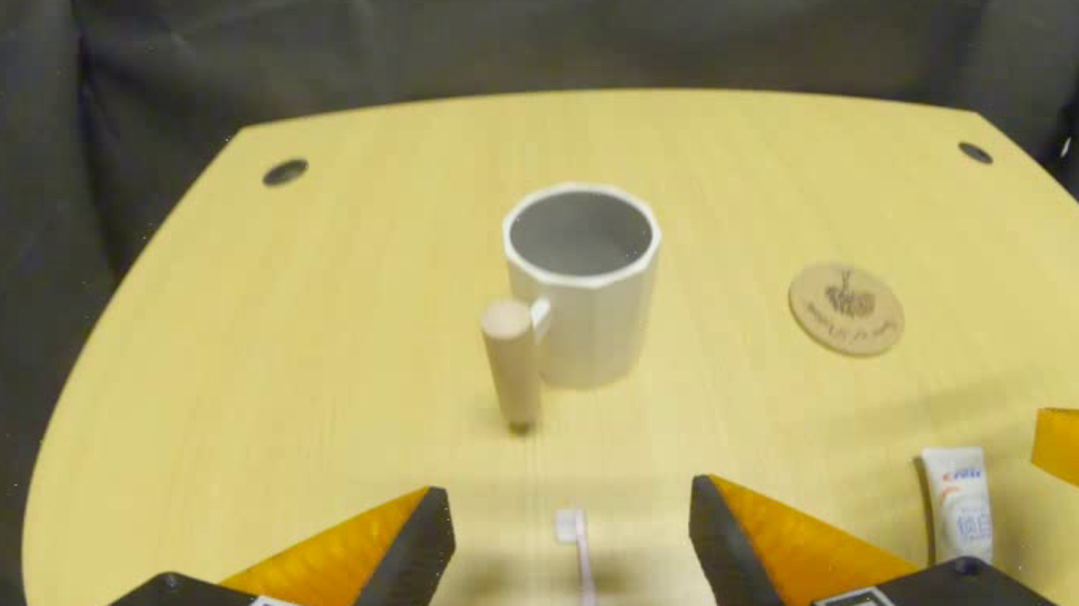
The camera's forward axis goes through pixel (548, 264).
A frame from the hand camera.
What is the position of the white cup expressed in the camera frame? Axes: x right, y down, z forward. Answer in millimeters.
(19, -19, 303)
